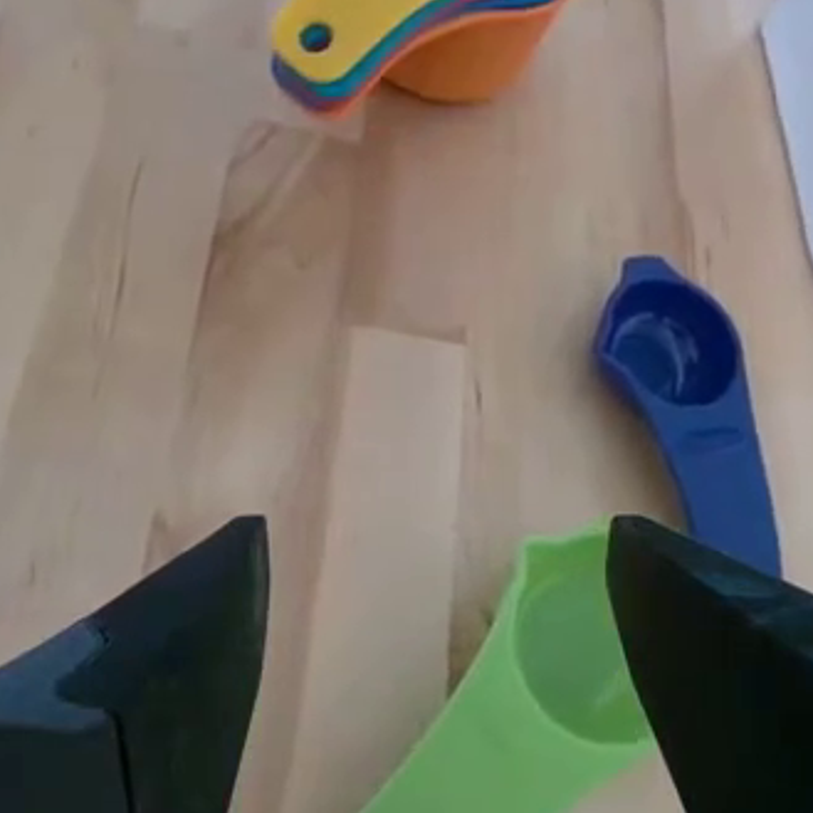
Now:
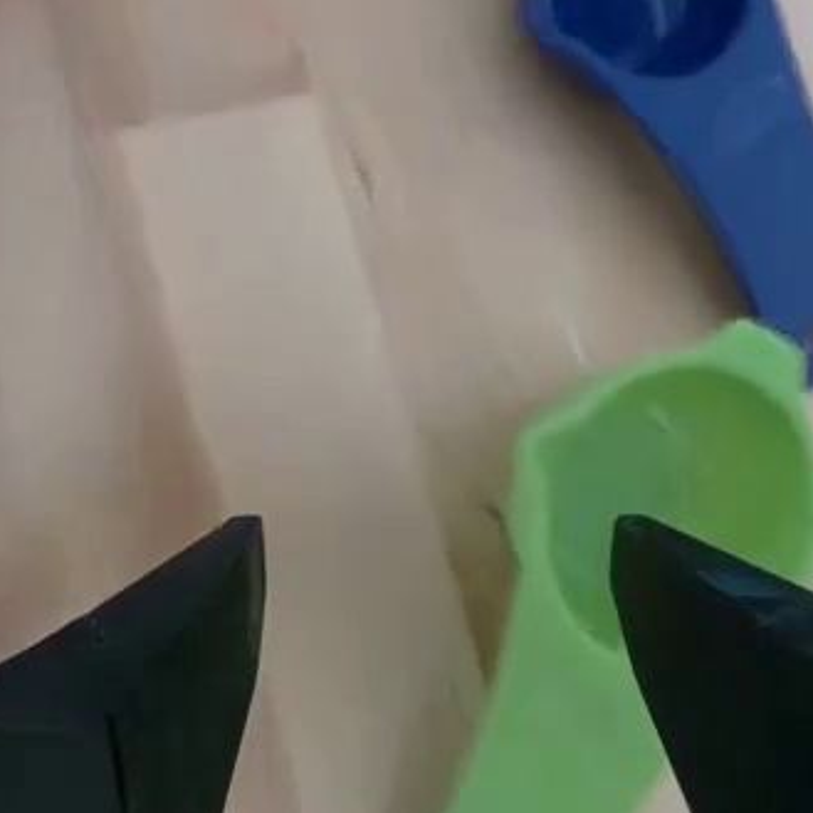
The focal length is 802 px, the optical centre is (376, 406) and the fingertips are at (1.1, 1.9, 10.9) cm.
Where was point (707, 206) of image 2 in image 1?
[681, 483]
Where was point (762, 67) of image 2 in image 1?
[735, 417]
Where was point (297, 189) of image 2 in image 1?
[438, 391]
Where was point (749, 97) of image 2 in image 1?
[722, 431]
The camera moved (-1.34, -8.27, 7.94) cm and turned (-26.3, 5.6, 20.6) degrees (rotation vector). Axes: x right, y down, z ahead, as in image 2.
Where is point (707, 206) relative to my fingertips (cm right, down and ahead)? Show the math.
Same point in image 1: (681, 483)
Lens distortion: small
Without the rotation = (681, 483) rotated by (26.3, -5.6, -20.6) degrees = (557, 3)
Shift in y = 3 − 206 = -203 px
Pixels from centre = 3 − 406 = -403 px
Depth = (focal length × move down − pixels from centre × move ahead) ÷ shift = (802 × (-8.27) − (-403) × 7.94) ÷ (-203) = (-6632.54 − (-3199.82)) ÷ (-203) = -3432.72 ÷ (-203) = 16.9 cm
Right of the camera = (x − centre x) × depth ÷ focal length = (707 − 376) × 16.9 ÷ 802 = 7.0 cm
Down from the camera = (y − centre y) × depth ÷ focal length = (206 − 406) × 16.9 ÷ 802 = -4.2 cm
Offset = (right, down, depth) − fingertips = (7.0, -4.2, 16.9) − (1.1, 1.9, 10.9) = (5.9, -6.1, 6.0) cm
Would the fingertips close on that exact spot? no
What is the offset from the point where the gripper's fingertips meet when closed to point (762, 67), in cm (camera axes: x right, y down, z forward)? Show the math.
Same point in image 1: (735, 417)
Lens distortion: small
Without the rotation = (735, 417) rotated by (26.3, -5.6, -20.6) degrees = (597, -96)
Shift in x = 597 − 762 = -165 px
Pixels from centre = 597 − 376 = 221 px
Depth = (focal length × move right − pixels from centre × move ahead) ÷ shift = (802 × (-1.34) − 221 × 7.94) ÷ (-165) = (-1074.68 − 1754.74) ÷ (-165) = -2829.42 ÷ (-165) = 17.1 cm
Right of the camera = (x − centre x) × depth ÷ focal length = (762 − 376) × 17.1 ÷ 802 = 8.2 cm
Down from the camera = (y − centre y) × depth ÷ focal length = (67 − 406) × 17.1 ÷ 802 = -7.2 cm
Offset = (right, down, depth) − fingertips = (8.2, -7.2, 17.1) − (1.1, 1.9, 10.9) = (7.1, -9.1, 6.2) cm
Would the fingertips close on that exact spot? no
